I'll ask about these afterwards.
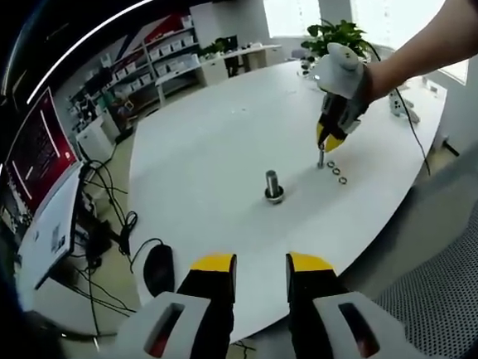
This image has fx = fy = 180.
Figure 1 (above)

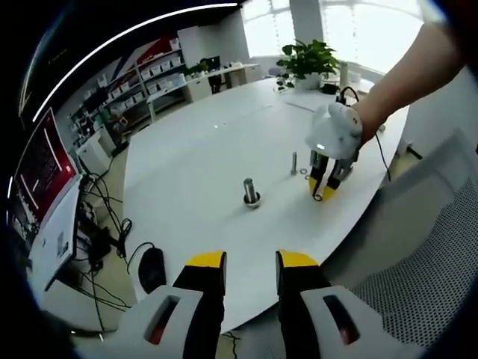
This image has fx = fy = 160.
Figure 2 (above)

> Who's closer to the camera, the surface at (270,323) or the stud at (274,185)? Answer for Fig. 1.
surface at (270,323)
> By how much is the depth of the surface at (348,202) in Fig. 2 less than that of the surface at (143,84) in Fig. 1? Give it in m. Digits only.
3.69
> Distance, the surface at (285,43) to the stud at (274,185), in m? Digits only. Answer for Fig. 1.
4.09
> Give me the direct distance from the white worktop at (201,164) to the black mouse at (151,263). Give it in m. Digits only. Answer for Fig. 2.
0.31
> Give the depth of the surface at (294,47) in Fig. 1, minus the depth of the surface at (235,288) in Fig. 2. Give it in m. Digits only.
2.57
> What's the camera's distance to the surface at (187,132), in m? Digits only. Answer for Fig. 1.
0.63
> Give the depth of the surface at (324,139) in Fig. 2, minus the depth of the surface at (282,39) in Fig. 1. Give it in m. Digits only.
-2.73
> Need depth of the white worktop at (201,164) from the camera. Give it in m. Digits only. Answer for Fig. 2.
0.47
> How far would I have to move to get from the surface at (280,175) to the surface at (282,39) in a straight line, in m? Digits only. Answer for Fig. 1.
4.11
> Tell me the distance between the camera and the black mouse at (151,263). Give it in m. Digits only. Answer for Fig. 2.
0.24
